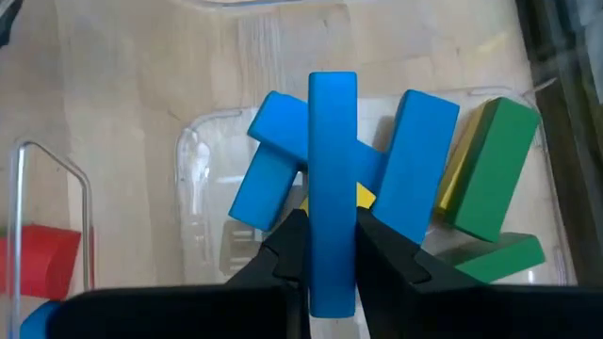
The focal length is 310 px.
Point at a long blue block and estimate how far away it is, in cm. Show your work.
Pixel: (262, 193)
Endpoints: (244, 179), (285, 197)
Size in the image = √((285 − 244)² + (197 − 179)²) = 45 px
Physical size ≈ 2.5 cm
Distance = focal length × physical size ÷ size in the image = 310 × 2.5 ÷ 45 = 17.2 cm
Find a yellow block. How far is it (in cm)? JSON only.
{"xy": [365, 197], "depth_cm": 15.2}
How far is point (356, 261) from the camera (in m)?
0.089
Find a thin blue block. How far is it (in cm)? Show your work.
Pixel: (426, 118)
Endpoints: (387, 159), (442, 174)
Size in the image = √((442 − 387)² + (174 − 159)²) = 57 px
Physical size ≈ 2.9 cm
Distance = focal length × physical size ÷ size in the image = 310 × 2.9 ÷ 57 = 15.8 cm
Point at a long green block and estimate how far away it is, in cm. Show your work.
Pixel: (491, 170)
Endpoints: (469, 232), (515, 103)
Size in the image = √((515 − 469)² + (232 − 103)²) = 137 px
Physical size ≈ 7.6 cm
Distance = focal length × physical size ÷ size in the image = 310 × 7.6 ÷ 137 = 17.2 cm
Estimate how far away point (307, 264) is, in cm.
7.8
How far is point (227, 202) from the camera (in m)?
0.187
